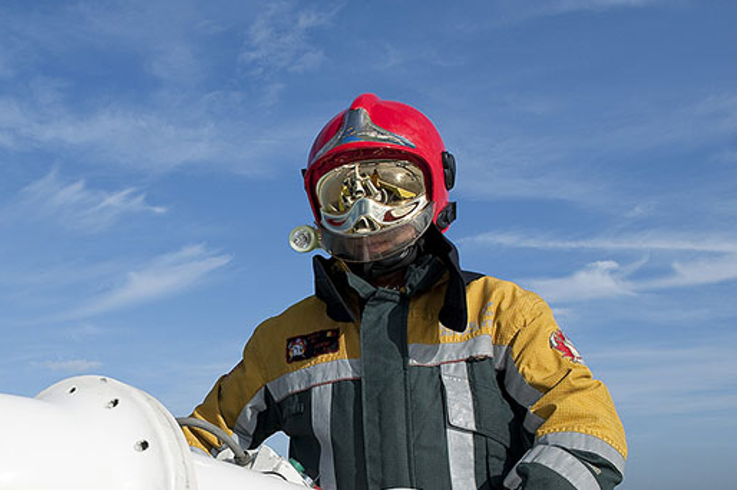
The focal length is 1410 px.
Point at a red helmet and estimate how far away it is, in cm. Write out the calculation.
Location: (379, 179)
Edges: (357, 260), (397, 102)
Apparent size = sqrt((397 - 357)**2 + (260 - 102)**2) = 163 px
Real size ~ 30.7 cm
Distance = focal length * real size / apparent size = 1410 * 30.7 / 163 = 265.6 cm
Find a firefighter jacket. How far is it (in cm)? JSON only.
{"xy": [448, 440], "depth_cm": 258.6}
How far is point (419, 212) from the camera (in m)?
2.64
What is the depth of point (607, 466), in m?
2.37
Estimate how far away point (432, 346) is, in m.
2.62
